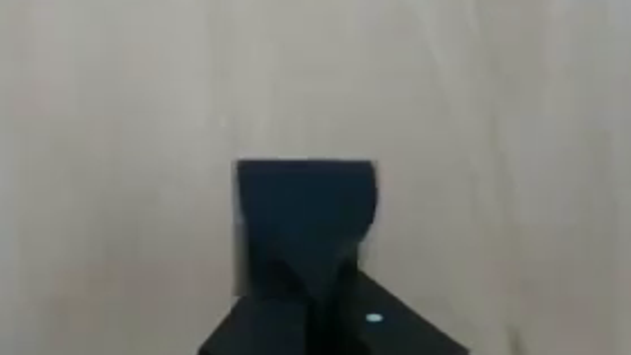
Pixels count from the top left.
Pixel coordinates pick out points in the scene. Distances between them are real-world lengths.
Please estimate how far the spot at pixel (403,132) lies from the spot at pixel (353,109). About 10 mm.
Depth estimate for the spot at pixel (487,100), please. About 138 mm.
Depth to the spot at pixel (403,132), please. About 138 mm.
I'd like to know the distance between the spot at pixel (157,326) and the spot at pixel (487,100). About 75 mm.
